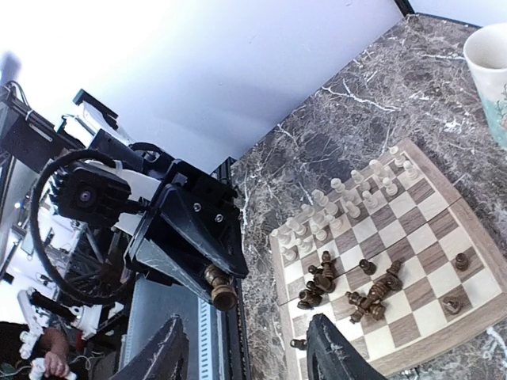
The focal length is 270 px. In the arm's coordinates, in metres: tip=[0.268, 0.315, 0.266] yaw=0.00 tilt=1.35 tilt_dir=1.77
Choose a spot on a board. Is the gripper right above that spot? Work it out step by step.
Board: pixel (425, 225)
Where the gripper would land: (398, 363)
Gap right in the image ≈ 0.080 m
Gap up in the image ≈ 0.139 m
Image right, in the arm's axes = (cos(yaw), sin(yaw)) = (cos(0.00), sin(0.00)) = (1.000, 0.000)
Image up, in the arm's axes = (-sin(yaw), cos(yaw)) = (0.000, 1.000)
Move = gap right × image right + gap up × image up = 0.080 × (1.000, 0.000) + 0.139 × (0.000, 1.000) = (0.080, 0.139) m
Target = tip + move = (0.268, 0.315) + (0.080, 0.139) = (0.348, 0.454) m
Length of the move = √(0.080² + 0.139²) = 0.160 m
Lined up (within 0.02 m)? 0.160 ≥ 0.02, so no
